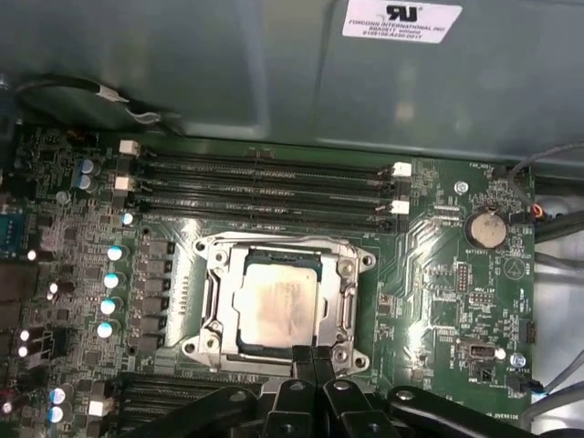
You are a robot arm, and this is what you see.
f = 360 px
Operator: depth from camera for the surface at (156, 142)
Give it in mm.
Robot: Around 208 millimeters.
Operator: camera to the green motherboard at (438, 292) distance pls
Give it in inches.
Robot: Around 8.0 inches.
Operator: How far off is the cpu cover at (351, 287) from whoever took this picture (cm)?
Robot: Around 19.7 centimeters.
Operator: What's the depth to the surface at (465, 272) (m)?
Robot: Around 0.204 meters.
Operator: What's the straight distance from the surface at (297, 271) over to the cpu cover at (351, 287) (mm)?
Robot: Around 31 millimeters.
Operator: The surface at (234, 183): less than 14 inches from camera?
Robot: Yes.
